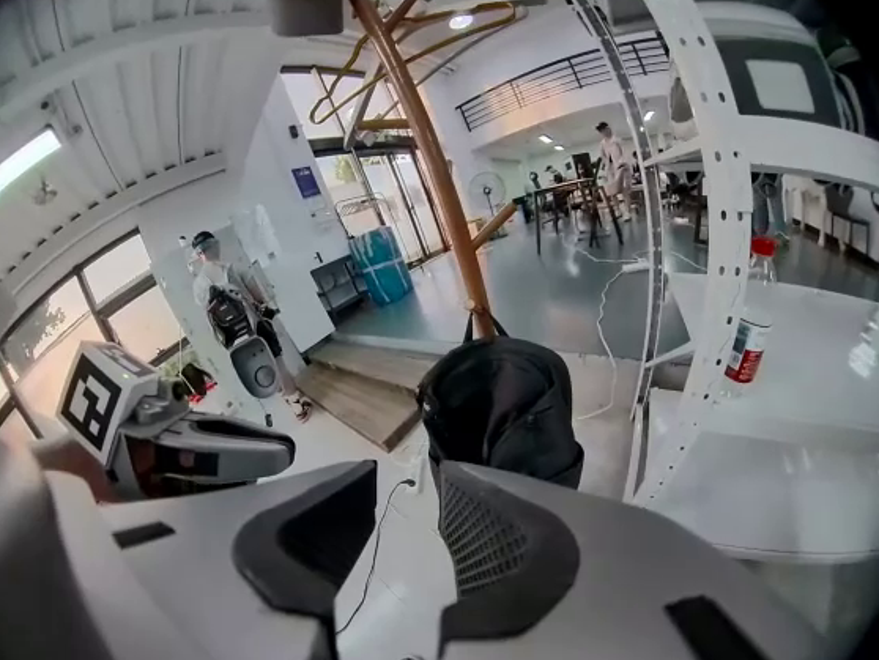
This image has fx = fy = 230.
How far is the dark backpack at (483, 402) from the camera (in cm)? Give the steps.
Actual span ≈ 25.9 cm
Opposite edges: (417, 400), (570, 405)
Span in the image = sqrt((570 - 417)^2 + (405 - 400)^2) = 153 px
Distance from the camera = focal length * actual span / span in the image = 230 * 25.9 / 153 = 38.9 cm
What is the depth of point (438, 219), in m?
4.487
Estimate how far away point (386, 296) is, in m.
2.930
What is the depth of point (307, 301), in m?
2.647
